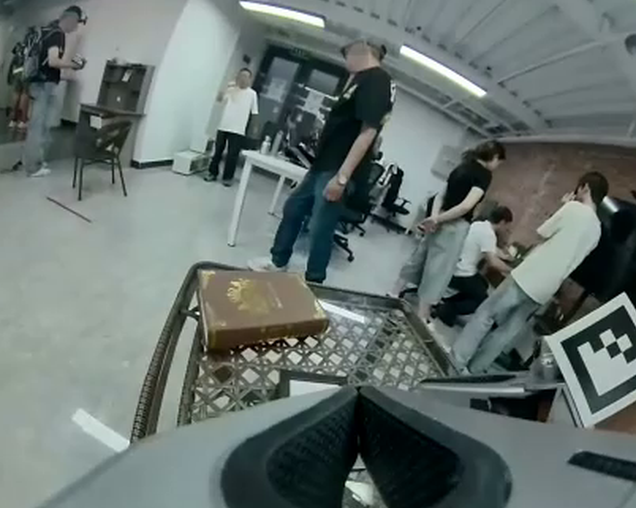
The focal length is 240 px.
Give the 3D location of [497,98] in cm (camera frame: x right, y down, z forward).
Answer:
(239.6, -223.6, 245.6)

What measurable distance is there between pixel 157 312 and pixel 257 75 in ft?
16.68

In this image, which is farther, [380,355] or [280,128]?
[280,128]

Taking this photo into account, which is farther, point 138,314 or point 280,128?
point 280,128

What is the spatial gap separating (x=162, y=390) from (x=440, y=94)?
201.87 inches

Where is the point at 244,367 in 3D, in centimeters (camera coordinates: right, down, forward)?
(-11.9, 17.6, 34.9)

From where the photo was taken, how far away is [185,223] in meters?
2.02

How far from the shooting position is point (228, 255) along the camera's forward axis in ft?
6.00

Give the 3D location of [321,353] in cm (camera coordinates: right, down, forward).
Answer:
(0.4, 18.8, 42.9)

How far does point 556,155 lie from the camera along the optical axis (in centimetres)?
208.7

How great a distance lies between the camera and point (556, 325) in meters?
1.32

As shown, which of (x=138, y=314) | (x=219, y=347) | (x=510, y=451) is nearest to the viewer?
(x=510, y=451)

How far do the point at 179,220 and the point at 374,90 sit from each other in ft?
6.09

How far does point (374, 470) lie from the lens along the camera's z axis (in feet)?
0.26

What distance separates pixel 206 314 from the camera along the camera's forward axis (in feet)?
1.14

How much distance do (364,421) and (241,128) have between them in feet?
12.12

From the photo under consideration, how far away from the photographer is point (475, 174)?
4.419ft

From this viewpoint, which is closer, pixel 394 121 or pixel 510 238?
pixel 510 238

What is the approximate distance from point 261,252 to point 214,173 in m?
2.04

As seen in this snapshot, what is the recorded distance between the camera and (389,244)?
3.65 m

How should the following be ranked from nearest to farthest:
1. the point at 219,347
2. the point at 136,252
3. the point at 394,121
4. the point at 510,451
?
the point at 510,451
the point at 219,347
the point at 136,252
the point at 394,121

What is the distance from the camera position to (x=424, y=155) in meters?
4.25

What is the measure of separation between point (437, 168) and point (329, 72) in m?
2.89
